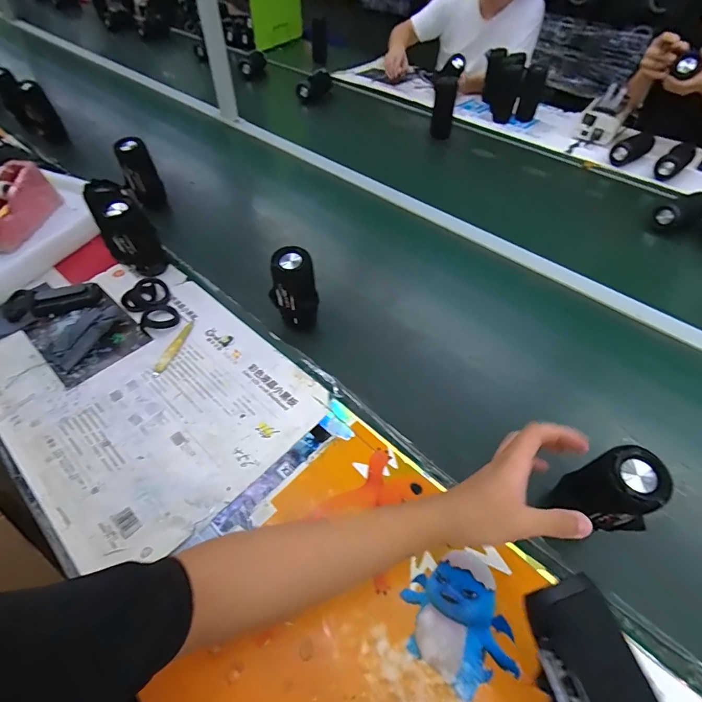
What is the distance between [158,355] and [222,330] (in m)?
0.110

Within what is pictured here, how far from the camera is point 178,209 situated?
982mm

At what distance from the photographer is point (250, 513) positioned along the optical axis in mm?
484

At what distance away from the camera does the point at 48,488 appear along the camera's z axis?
1.662 ft

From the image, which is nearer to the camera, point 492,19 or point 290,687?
point 290,687

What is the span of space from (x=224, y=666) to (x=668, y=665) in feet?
1.499

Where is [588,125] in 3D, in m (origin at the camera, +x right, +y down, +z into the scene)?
(0.744, -0.706, 1.212)

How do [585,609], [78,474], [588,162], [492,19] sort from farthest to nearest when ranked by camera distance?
1. [492,19]
2. [588,162]
3. [78,474]
4. [585,609]

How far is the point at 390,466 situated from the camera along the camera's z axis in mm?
527

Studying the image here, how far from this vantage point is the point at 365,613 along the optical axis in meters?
0.423

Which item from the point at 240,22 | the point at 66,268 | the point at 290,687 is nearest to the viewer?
the point at 290,687

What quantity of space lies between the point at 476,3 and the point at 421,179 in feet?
2.684

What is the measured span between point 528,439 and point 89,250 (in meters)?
0.874

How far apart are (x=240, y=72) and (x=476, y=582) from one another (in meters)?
1.898

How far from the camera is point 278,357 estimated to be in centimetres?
63.8

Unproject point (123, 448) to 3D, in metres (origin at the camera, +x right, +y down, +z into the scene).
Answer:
(-0.320, 0.138, 0.543)

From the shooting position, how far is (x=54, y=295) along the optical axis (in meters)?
0.699

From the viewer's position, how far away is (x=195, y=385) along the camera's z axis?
610 mm

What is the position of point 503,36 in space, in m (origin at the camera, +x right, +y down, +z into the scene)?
(0.591, -1.217, 1.496)

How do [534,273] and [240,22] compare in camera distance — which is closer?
[534,273]

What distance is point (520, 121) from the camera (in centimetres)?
133.9

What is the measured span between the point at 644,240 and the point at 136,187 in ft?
4.069

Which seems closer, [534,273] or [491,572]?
[491,572]
